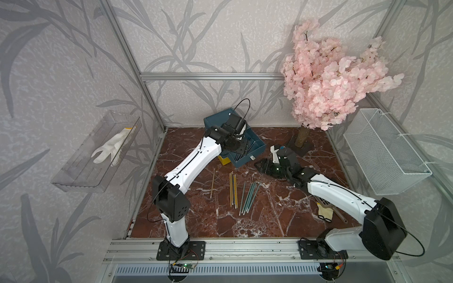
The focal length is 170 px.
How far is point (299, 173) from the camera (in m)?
0.62
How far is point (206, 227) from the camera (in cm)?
81.5
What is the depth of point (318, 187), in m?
0.55
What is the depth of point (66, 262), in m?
0.57
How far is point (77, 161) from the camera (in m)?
0.61
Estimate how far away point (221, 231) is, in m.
0.80
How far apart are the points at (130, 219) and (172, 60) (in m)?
0.85
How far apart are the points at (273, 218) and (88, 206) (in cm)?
77.5
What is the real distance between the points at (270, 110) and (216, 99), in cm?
36.6
